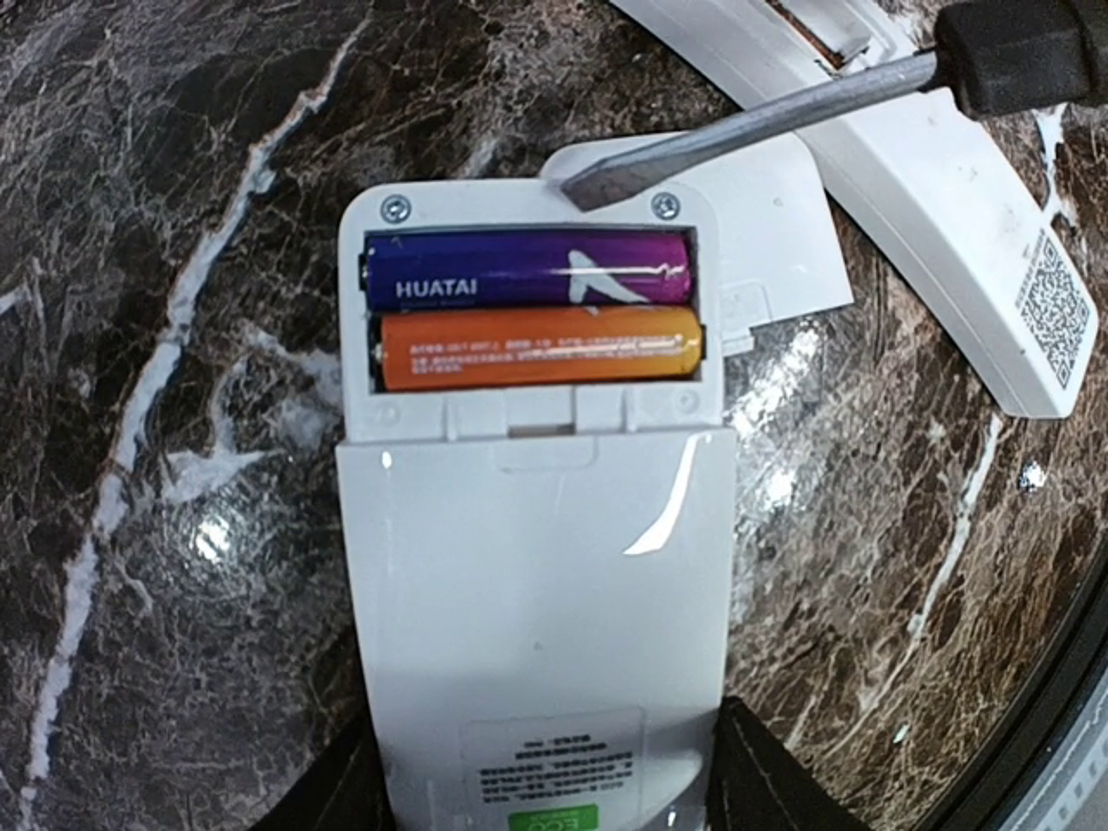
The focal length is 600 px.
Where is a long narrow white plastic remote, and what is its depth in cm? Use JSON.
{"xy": [921, 177], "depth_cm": 8.8}
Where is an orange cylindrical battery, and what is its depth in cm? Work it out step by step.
Location: (575, 345)
Edge pixels: (376, 353), (701, 338)
Size in pixels = √((701 - 376)² + (353 - 338)²) = 325 px
Real size ≈ 4.3 cm
Depth = focal length × real size / size in pixels = 600 × 4.3 / 325 = 7.9 cm
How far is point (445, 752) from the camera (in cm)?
7.9
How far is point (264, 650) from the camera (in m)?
0.092
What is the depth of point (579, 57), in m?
0.098
